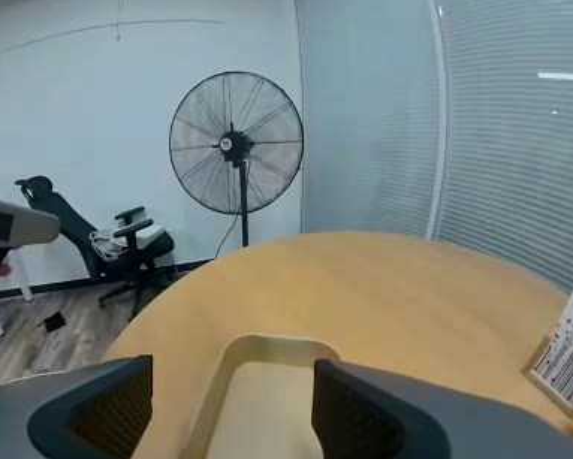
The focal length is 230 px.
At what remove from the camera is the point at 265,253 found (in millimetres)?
520

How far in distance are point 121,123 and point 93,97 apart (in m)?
0.29

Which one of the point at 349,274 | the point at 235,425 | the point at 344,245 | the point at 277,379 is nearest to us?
the point at 235,425

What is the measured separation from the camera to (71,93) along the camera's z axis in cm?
103.5

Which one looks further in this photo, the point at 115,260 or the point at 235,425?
the point at 115,260

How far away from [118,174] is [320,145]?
145.0 cm

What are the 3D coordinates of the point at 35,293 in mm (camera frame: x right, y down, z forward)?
(-2085, 501, 1132)

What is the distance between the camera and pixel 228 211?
1.27 meters

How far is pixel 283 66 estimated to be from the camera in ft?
5.48

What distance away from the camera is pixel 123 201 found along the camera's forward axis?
141.6cm

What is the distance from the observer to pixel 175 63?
1338 mm

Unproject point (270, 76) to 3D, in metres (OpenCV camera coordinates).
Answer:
(-0.085, -1.205, 1.644)

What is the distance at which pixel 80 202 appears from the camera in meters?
1.26

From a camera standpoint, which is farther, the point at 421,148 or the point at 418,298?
the point at 421,148

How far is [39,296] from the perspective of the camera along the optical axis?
112.0 centimetres

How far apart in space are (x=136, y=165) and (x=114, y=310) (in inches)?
41.77

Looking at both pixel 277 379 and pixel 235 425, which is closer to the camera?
pixel 235 425

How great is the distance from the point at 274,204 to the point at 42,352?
1.94 meters

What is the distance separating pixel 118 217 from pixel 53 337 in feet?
3.08

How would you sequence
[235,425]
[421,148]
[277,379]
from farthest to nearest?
1. [421,148]
2. [277,379]
3. [235,425]

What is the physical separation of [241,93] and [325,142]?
64.2 centimetres

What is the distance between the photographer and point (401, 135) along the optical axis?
3.316 ft

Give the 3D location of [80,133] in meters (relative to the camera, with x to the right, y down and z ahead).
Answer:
(-1.409, -0.739, 1.147)
